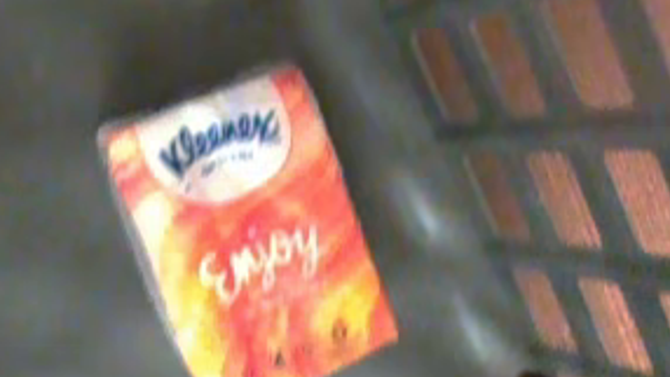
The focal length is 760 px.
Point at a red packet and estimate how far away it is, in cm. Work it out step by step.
Location: (226, 176)
Edges: (147, 278), (350, 206)
Apparent size = √((350 - 147)² + (278 - 206)²) = 215 px
True size ≈ 5.2 cm
Distance = focal length · true size / apparent size = 760 · 5.2 / 215 = 18.4 cm
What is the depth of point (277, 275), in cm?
18.0
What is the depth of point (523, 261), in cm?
20.4
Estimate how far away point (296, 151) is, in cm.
18.0
